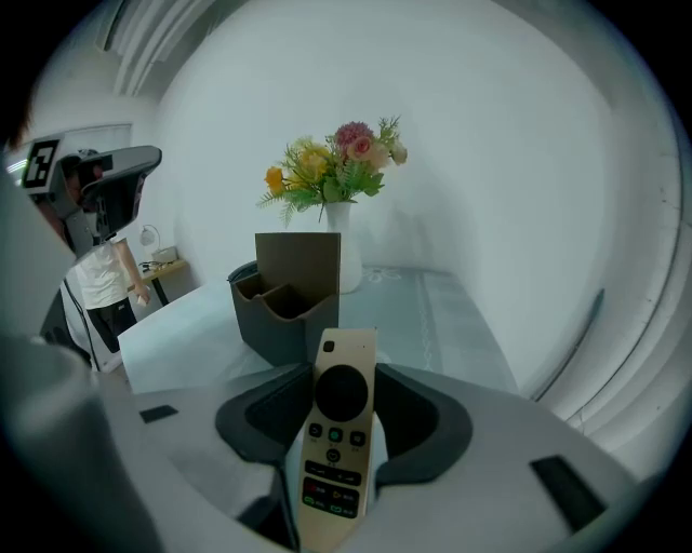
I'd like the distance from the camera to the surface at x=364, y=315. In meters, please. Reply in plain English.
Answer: The distance from the camera to the surface at x=364, y=315 is 0.287 m.
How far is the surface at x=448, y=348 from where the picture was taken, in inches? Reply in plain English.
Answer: The camera is separated from the surface at x=448, y=348 by 7.9 in.
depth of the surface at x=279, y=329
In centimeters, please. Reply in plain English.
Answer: The surface at x=279, y=329 lies at roughly 15.2 cm from the camera.
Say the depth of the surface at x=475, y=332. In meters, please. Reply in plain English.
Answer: The distance from the camera to the surface at x=475, y=332 is 0.222 m.
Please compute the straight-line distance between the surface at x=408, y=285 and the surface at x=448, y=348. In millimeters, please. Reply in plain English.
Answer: A string stretched from the surface at x=408, y=285 to the surface at x=448, y=348 would measure 206 mm.
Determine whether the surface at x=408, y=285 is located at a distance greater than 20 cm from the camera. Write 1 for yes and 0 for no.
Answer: 1
